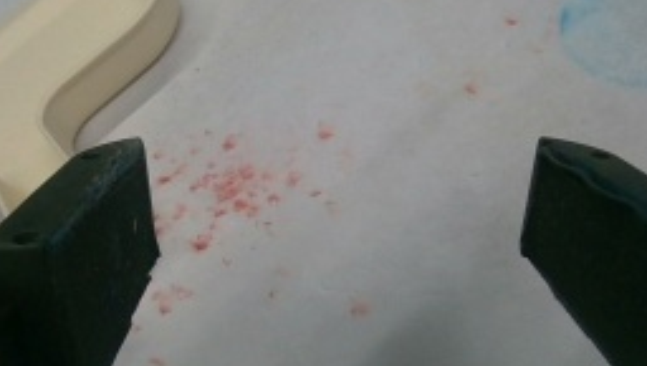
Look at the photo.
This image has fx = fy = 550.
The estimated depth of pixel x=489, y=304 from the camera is 13.1 cm.
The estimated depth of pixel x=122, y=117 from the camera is 20.0 cm.
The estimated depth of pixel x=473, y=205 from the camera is 14.5 cm.
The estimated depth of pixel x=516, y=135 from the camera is 15.4 cm.
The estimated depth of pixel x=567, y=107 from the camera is 15.4 cm.
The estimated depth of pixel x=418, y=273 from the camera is 13.9 cm.
